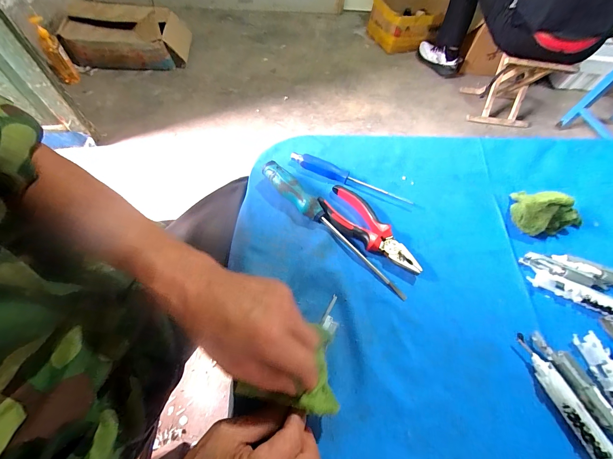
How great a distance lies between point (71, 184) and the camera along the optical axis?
0.892 ft

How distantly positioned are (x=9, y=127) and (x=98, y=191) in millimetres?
79

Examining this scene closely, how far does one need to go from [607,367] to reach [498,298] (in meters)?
0.118

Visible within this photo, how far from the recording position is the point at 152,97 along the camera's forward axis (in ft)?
4.758

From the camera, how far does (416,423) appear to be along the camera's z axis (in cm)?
28.0

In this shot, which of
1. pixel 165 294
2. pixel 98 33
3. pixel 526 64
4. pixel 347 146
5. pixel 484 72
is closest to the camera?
pixel 165 294

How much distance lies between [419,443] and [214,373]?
728 mm

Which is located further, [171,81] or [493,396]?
[171,81]

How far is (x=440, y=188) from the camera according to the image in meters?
0.428

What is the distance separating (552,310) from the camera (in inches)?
13.80

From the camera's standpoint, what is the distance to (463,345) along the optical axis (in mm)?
322

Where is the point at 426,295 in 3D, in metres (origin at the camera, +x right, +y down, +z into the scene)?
(0.149, 0.083, 0.349)

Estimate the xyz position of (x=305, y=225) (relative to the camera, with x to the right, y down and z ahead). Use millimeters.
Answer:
(-2, -5, 384)

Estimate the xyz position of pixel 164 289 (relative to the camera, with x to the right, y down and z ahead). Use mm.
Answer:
(-120, 51, 237)

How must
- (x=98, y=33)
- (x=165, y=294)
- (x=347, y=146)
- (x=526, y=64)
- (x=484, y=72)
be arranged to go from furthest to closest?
(x=484, y=72) > (x=98, y=33) > (x=526, y=64) > (x=347, y=146) > (x=165, y=294)

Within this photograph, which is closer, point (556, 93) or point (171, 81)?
point (171, 81)

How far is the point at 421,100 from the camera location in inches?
59.68

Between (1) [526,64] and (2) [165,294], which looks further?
(1) [526,64]

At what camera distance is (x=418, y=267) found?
0.349m

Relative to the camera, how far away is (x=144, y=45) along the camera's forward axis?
141.6 cm

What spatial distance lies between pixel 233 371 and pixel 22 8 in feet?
6.360

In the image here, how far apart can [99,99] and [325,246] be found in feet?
5.145

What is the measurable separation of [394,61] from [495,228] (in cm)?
157.5
